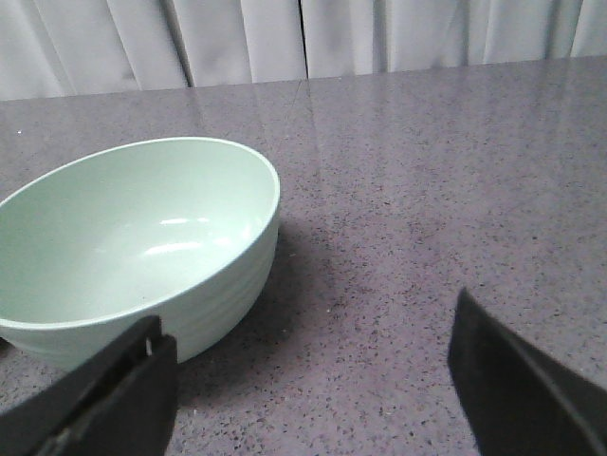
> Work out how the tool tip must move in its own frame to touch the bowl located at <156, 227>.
0.126 meters to the left / 0.075 meters down / 0.266 meters forward.
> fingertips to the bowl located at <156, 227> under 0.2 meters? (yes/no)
No.
